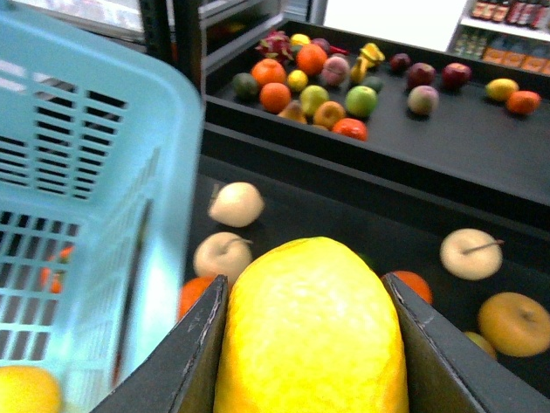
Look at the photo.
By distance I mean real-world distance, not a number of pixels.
The spot at 9,19 and the spot at 340,251 sit about 0.22 m from each other.
In camera coordinates, the spot at 120,204 has a depth of 0.29 m.
The spot at 340,251 sits 0.09 m from the camera.
Depth-wise, of the spot at 204,272 and the spot at 9,19, the nearer is the spot at 9,19.
Measured from the camera, the closer of the spot at 498,355 and the spot at 307,186 is the spot at 498,355.
The range from the camera to the spot at 362,182 is 0.65 m.
